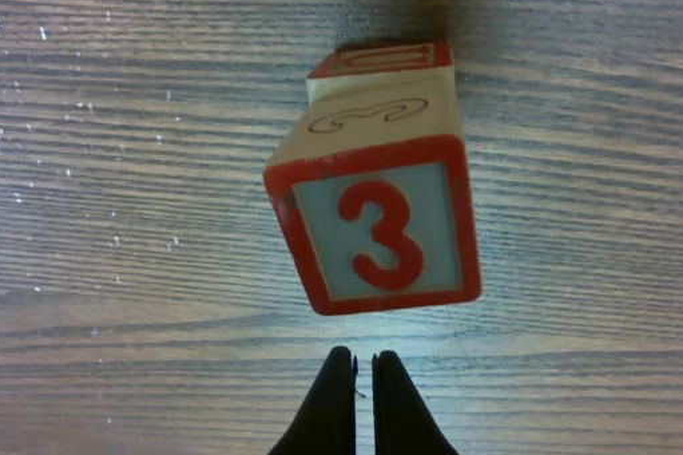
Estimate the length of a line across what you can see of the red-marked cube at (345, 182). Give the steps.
Actual size ≈ 2.8 cm
Opposite edges: (267, 191), (466, 169)
Apparent size = √((466 − 267)² + (191 − 169)²) = 200 px
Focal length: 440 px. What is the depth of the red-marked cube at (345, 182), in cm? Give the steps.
Depth = focal length × actual size ÷ apparent size = 440 × 2.8 ÷ 200 = 6.2 cm
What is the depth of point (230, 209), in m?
0.141
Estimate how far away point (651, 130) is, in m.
0.115
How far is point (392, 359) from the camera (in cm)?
8.5
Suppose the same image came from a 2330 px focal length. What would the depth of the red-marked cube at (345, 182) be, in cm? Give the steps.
Depth = focal length × actual size ÷ apparent size = 2330 × 2.8 ÷ 200 = 32.6 cm
